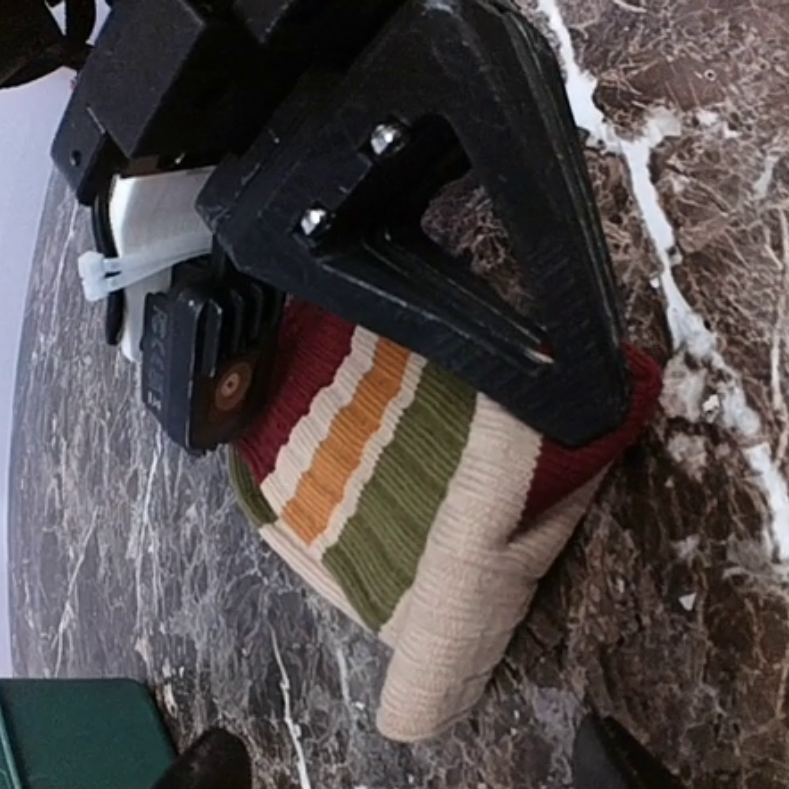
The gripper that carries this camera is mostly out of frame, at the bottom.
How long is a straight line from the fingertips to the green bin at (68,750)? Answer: 21 cm in a straight line.
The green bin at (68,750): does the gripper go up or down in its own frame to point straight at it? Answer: Move down.
